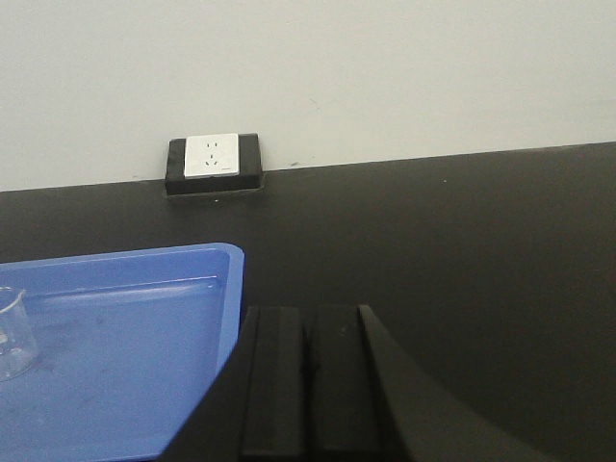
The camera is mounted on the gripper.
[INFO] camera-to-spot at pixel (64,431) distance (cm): 33.3
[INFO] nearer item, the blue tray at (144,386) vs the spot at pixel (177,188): blue tray at (144,386)
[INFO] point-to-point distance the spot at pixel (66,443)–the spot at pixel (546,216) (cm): 54.1
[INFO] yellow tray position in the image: not in frame
